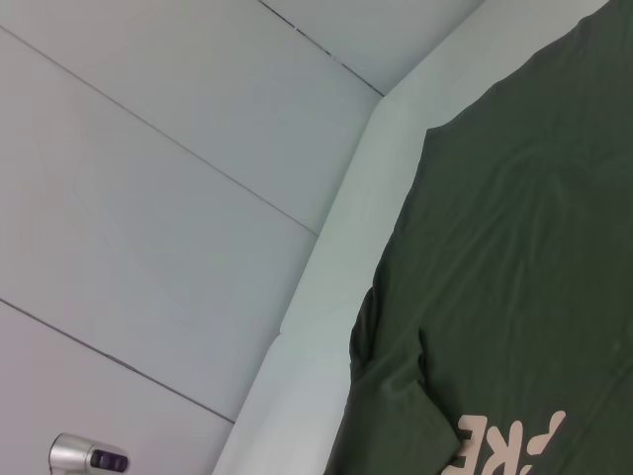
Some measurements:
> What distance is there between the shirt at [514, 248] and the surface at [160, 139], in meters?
The distance is about 0.746 m.
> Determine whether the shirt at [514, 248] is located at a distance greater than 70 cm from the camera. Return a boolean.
false
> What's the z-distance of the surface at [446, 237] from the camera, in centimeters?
Estimated at 67.2 cm.
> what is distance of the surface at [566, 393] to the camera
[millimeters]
I'd say 396 mm.
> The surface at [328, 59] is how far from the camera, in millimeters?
Looks like 1327 mm.
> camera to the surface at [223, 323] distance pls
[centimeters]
103.9 cm, roughly.
